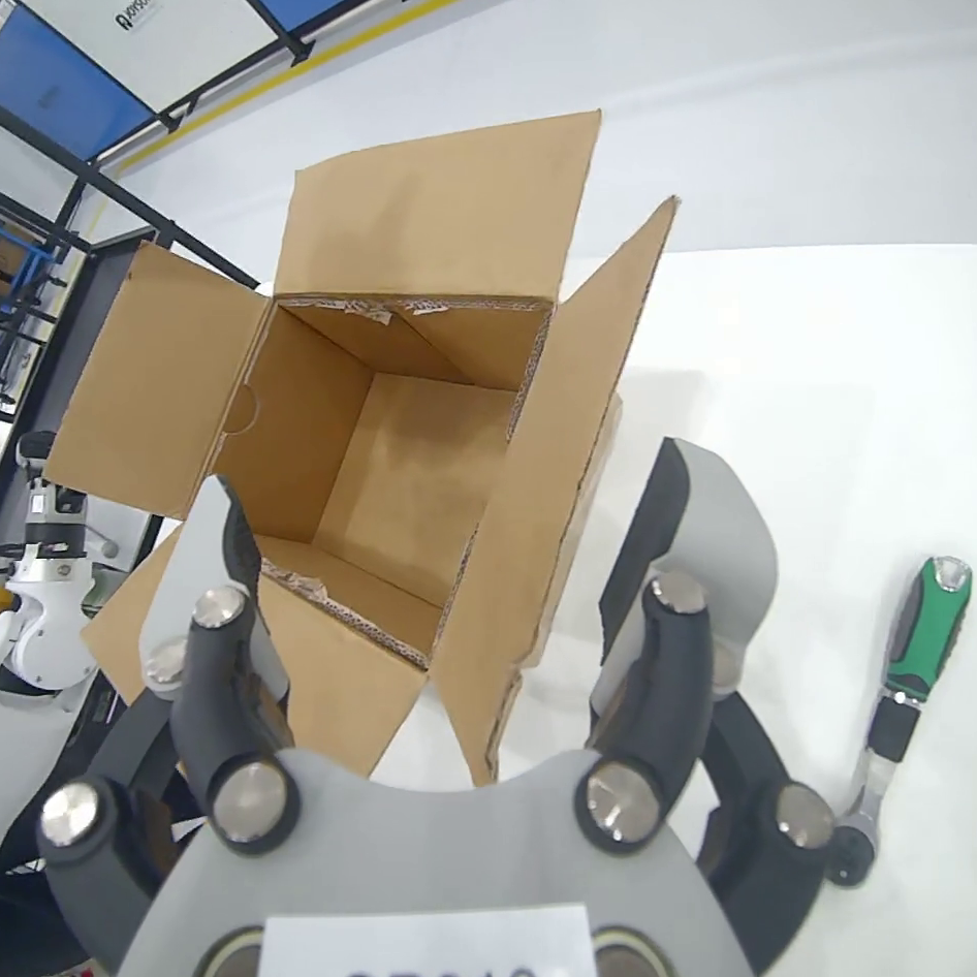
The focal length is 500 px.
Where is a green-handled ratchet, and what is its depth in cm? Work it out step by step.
Position in the image: (933, 611)
Endpoints: (841, 885), (950, 557)
Size in the image = √((950 - 841)² + (885 - 557)²) = 346 px
Physical size ≈ 19.4 cm
Depth = focal length · physical size / size in the image = 500 · 19.4 / 346 = 28.0 cm
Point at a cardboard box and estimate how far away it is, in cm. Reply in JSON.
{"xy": [400, 418], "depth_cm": 56.7}
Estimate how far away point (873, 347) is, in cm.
33.5
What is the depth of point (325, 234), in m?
0.43
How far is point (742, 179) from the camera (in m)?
1.08
